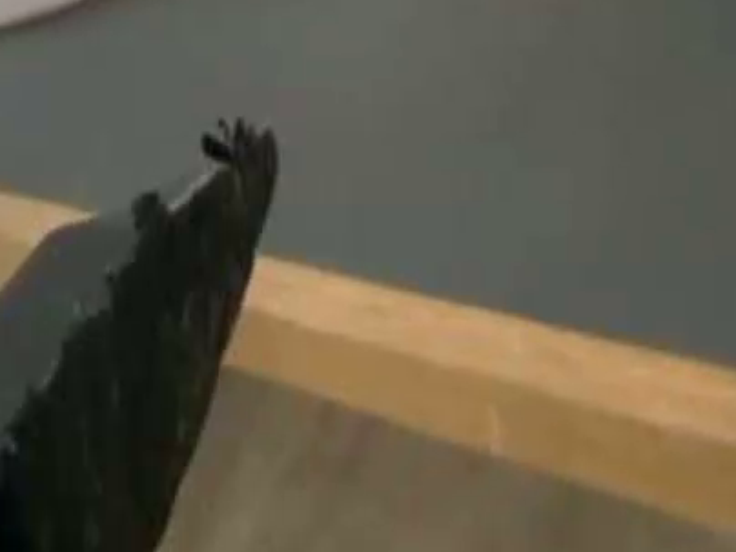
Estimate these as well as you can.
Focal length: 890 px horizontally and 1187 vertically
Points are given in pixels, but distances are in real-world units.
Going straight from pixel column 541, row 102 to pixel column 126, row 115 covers 17 cm.
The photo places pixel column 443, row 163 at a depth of 29 cm.
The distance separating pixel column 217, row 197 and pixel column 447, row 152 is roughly 18 cm.
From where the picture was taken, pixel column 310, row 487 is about 148 cm away.
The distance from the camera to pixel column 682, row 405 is 19 cm.
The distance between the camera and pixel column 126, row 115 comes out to 37 cm.
